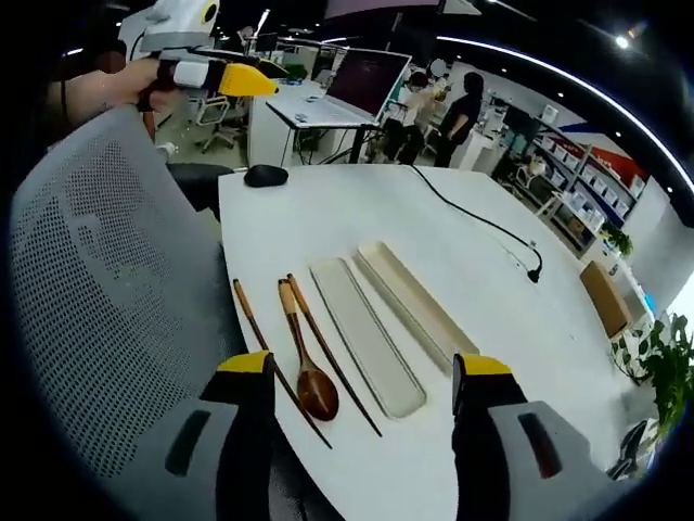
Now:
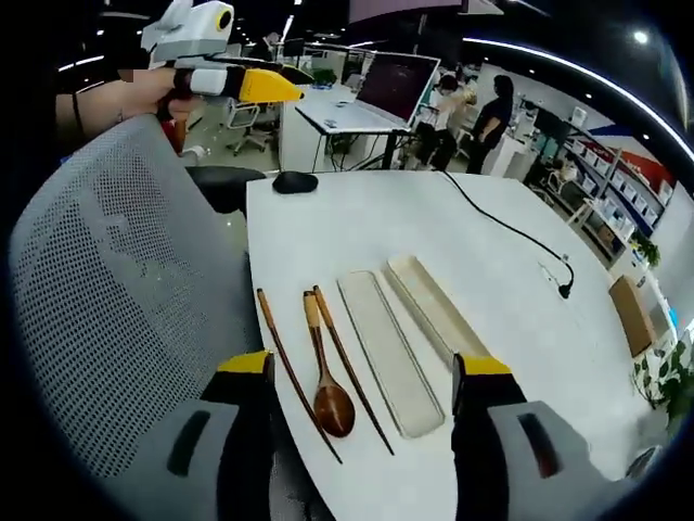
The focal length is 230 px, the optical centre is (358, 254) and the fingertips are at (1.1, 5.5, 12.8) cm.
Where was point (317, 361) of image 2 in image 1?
[296, 347]
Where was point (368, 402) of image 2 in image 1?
[349, 384]
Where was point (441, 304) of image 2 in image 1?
[413, 288]
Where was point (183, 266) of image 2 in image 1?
[160, 261]
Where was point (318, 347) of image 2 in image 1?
[296, 333]
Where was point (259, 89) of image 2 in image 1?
[238, 83]
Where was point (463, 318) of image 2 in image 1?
[435, 301]
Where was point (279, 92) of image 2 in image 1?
[255, 86]
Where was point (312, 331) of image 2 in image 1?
[289, 318]
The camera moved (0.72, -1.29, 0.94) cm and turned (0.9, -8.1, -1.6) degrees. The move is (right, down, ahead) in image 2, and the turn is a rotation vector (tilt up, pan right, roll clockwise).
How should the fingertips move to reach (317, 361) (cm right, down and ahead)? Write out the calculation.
Match in image 1: (296, 347)
Lens distortion: too large to triangulate
Depth ≈ 23.8 cm
Right of the camera ≈ -4.7 cm
Down from the camera ≈ 12.3 cm
From the fingertips = (right, down, depth) - fingertips = (-4.7, 12.3, 23.8) - (1.1, 5.5, 12.8) = (-5.8, 6.8, 11.0) cm
Would closing now pinch that exact spot? no
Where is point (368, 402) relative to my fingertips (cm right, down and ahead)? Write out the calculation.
Match in image 1: (349, 384)
Lens distortion: too large to triangulate
Depth ≈ 21.2 cm
Right of the camera ≈ 1.1 cm
Down from the camera ≈ 16.1 cm
From the fingertips = (right, down, depth) - fingertips = (1.1, 16.1, 21.2) - (1.1, 5.5, 12.8) = (0.0, 10.6, 8.4) cm
Would closing now pinch that exact spot? no
